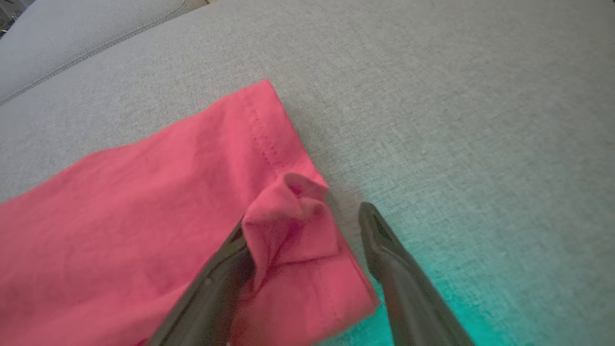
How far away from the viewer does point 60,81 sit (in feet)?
0.731

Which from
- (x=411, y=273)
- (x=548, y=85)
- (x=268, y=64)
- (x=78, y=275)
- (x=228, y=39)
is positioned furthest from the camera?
(x=228, y=39)

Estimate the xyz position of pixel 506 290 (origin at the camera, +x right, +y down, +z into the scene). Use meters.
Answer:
(0.070, 0.034, 0.081)

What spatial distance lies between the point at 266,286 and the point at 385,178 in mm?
66

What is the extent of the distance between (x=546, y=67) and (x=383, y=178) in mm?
116

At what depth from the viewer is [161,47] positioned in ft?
0.666

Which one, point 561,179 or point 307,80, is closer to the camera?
point 561,179

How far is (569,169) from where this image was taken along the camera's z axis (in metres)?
0.094

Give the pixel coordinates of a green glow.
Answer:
[433, 278]

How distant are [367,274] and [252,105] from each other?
8.9 centimetres

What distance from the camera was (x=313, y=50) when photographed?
6.15 inches

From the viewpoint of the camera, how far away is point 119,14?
40.6 cm

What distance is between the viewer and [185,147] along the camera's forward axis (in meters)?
0.110

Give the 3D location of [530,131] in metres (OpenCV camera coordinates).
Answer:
(0.101, -0.028, 0.104)

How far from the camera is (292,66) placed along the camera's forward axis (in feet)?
0.492

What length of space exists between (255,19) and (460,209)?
21.3 centimetres

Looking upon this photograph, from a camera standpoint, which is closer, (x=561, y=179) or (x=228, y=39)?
(x=561, y=179)

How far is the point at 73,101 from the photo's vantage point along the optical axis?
18.2cm
